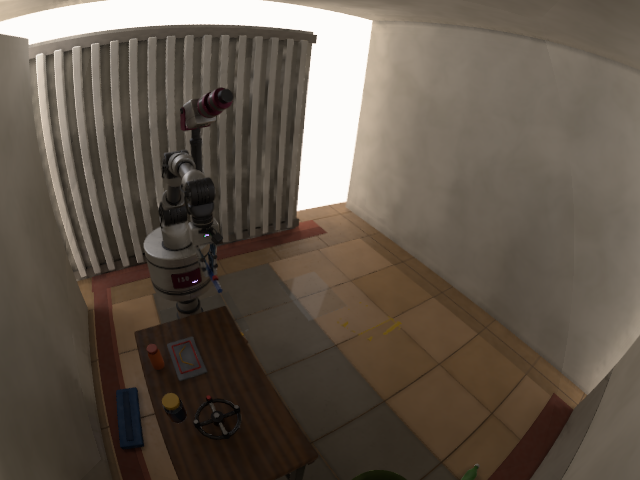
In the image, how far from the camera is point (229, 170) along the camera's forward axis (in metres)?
3.045

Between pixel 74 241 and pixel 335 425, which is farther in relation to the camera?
pixel 74 241

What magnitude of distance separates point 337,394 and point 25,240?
215.6 centimetres

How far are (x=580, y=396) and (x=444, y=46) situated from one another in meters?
3.493

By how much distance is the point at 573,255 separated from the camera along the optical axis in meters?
2.049

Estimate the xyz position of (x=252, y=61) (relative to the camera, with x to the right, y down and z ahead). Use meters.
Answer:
(-0.604, -1.598, 2.557)

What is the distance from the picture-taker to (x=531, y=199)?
229.8cm

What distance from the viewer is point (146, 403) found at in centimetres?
175.8

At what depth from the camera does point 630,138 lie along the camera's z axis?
1.450m

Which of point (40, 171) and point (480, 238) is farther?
point (480, 238)

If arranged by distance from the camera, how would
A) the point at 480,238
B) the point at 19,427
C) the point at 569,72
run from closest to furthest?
the point at 19,427, the point at 569,72, the point at 480,238

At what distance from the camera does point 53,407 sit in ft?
3.232

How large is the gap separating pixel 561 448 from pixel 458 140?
2716 mm

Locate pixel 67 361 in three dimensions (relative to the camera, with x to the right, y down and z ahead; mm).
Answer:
(-1494, 719, 1413)

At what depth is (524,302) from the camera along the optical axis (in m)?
2.518

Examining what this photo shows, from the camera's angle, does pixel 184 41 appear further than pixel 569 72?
Yes

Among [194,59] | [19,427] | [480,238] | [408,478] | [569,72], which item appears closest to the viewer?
[19,427]

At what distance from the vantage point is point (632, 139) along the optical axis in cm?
143.8

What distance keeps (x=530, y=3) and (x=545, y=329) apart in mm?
2563

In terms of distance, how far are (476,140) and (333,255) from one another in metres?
1.885

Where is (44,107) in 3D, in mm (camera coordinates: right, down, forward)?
(-2121, -1020, 1705)

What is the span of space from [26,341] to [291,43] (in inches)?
117.27

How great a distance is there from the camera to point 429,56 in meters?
2.765
